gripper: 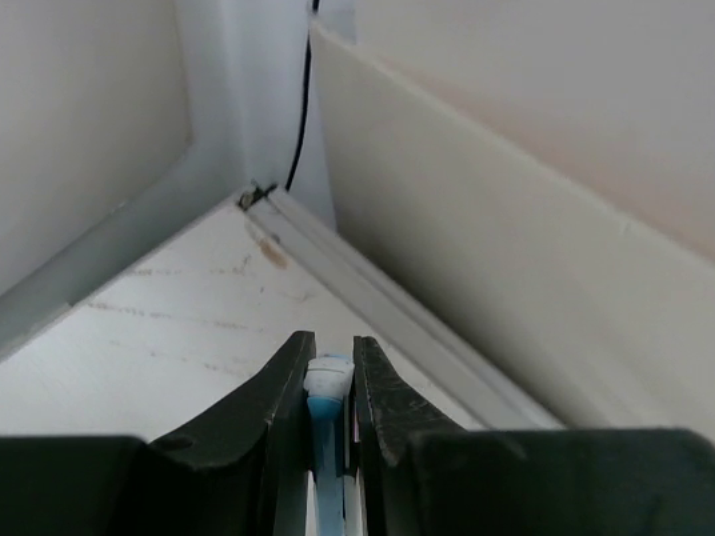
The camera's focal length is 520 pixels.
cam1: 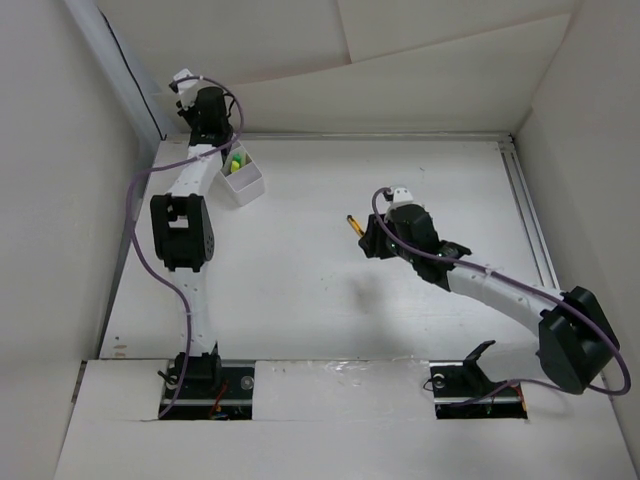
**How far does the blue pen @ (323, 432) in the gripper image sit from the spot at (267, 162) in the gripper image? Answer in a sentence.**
The Euclidean distance from the spot at (267, 162) in the gripper image to the blue pen @ (323, 432) in the gripper image measures 54.4 centimetres.

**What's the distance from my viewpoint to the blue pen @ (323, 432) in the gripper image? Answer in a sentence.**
Measured from the camera, the blue pen @ (323, 432) in the gripper image is 11.3 centimetres away.

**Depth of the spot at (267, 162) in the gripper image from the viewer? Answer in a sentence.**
Measured from the camera, the spot at (267, 162) in the gripper image is 62.3 centimetres away.

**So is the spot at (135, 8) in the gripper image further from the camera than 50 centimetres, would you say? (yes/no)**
No

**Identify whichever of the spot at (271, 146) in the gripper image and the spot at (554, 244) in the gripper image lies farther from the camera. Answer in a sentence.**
Of the spot at (271, 146) in the gripper image and the spot at (554, 244) in the gripper image, the one sitting further away is the spot at (271, 146) in the gripper image.

